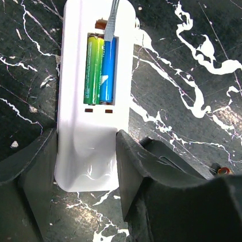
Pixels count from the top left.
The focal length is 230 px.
**How much lateral travel brings the tool tip in line with the remote control at (93, 133)?**
right 0.005 m

